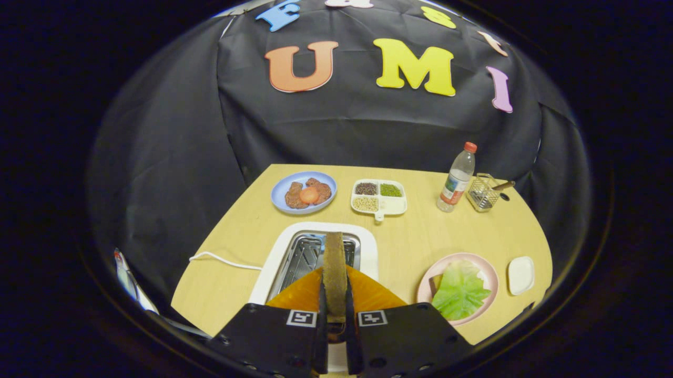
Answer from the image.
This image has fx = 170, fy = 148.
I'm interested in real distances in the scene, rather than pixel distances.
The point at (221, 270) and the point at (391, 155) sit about 0.803 metres from each other.
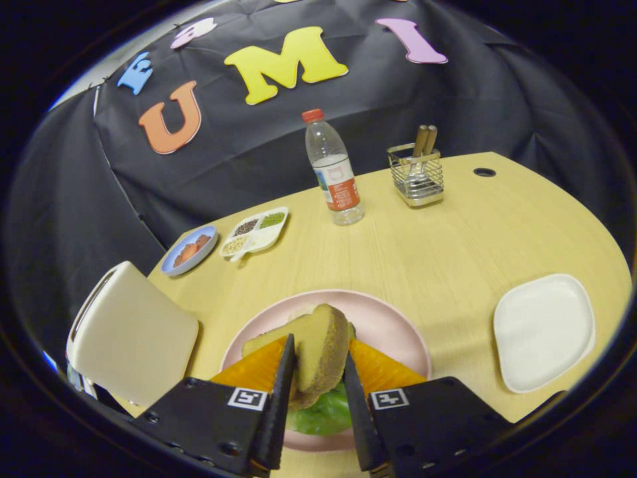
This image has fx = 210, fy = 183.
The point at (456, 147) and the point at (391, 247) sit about 0.634 metres from each other.
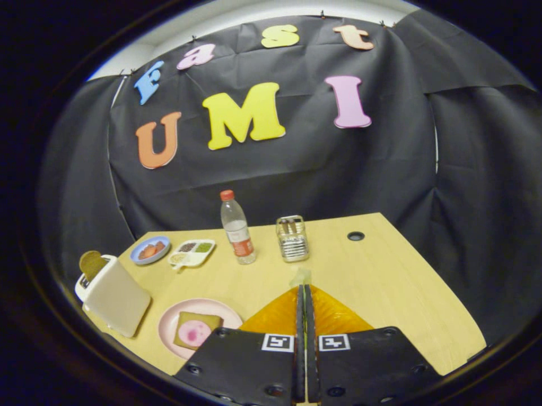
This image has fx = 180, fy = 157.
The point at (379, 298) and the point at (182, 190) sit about 0.940 metres from each other.
